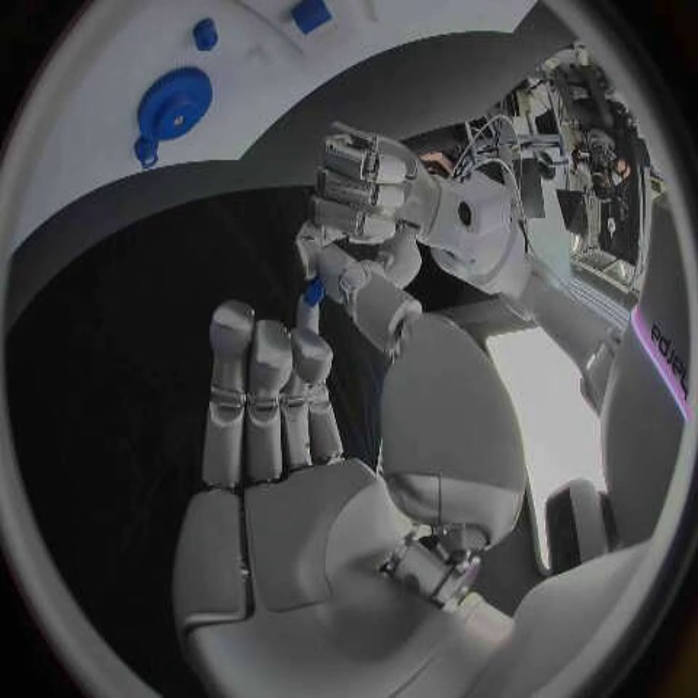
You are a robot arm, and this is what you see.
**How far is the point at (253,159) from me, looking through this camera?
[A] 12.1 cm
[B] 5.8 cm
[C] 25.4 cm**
C

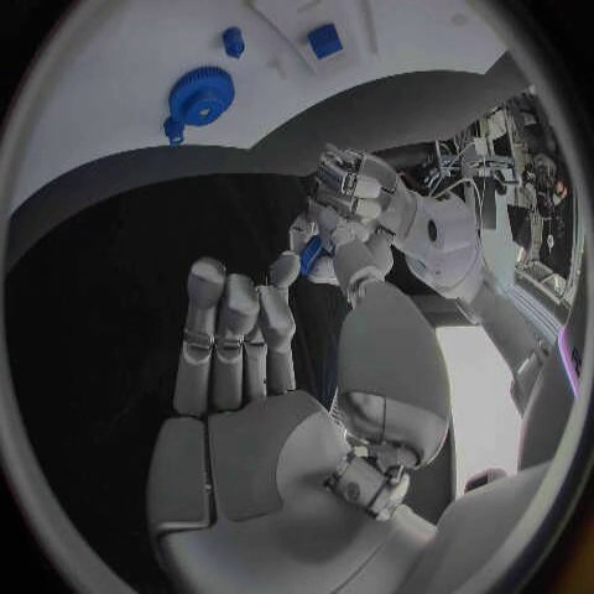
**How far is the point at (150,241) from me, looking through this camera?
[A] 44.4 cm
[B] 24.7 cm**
A

